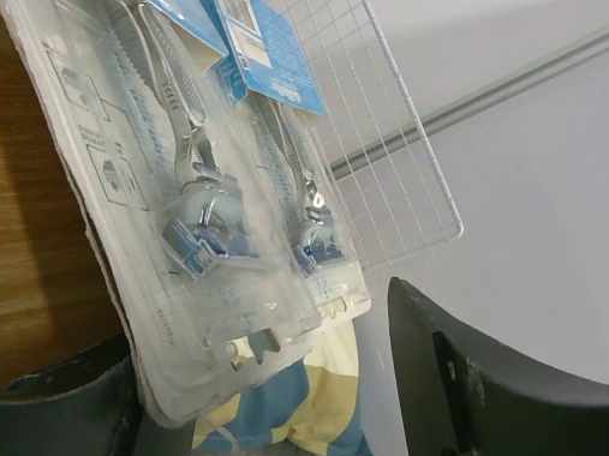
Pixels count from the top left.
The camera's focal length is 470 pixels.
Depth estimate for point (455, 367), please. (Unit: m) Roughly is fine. about 0.08 m
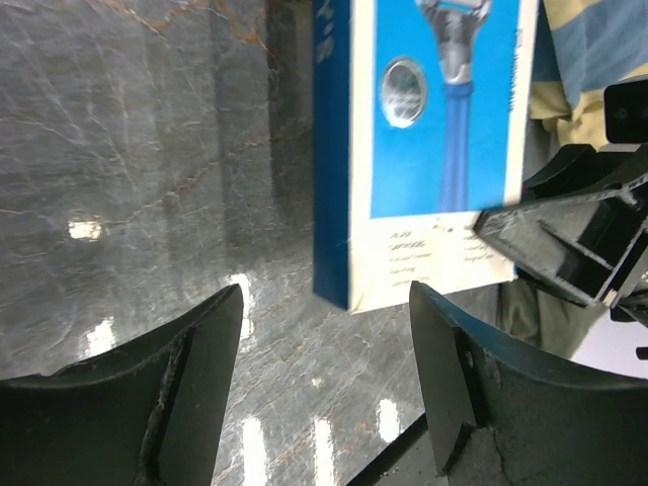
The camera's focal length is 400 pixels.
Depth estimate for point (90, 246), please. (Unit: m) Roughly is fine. about 0.15 m
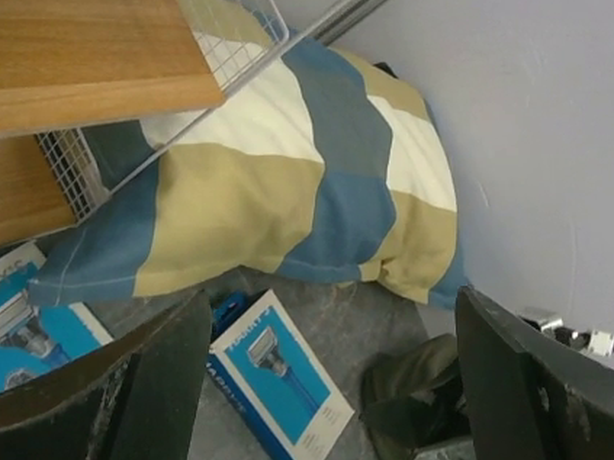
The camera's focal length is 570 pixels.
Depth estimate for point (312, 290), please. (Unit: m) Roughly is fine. about 0.77 m
